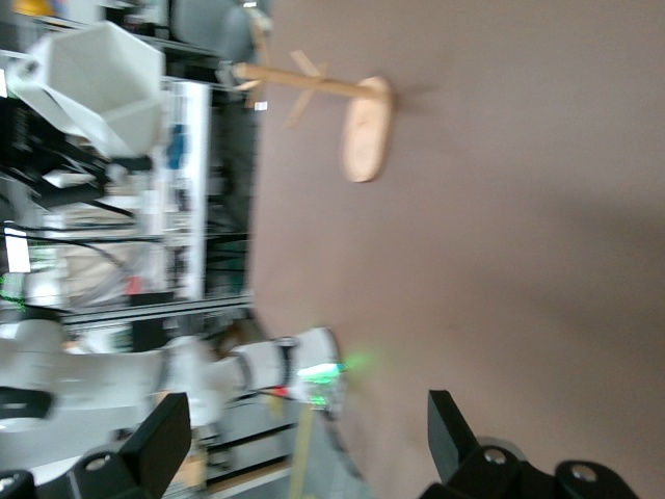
how far away is the spot at <526, 473> from the camera in this shot
Use inches. Digits only.
4.0
How far away does the spot at <601, 371> sit from the point where this was shot? Use inches. Digits only.
19.0
Could you estimate how far the spot at <296, 240> is from the camera? Use inches. Digits only.
50.3
From where the camera is, is the spot at <337, 383> the more distant one compared to the spot at <55, 322>? Return a boolean.
True
At what distance from the camera does the spot at <278, 107> appear? Use inches. Digits only.
53.7
So how far away from us is the spot at <288, 222> in this picture? Use inches. Digits only.
52.4
How far is the spot at <526, 473> located from the spot at <601, 371>? Use inches. Digits only.
18.9
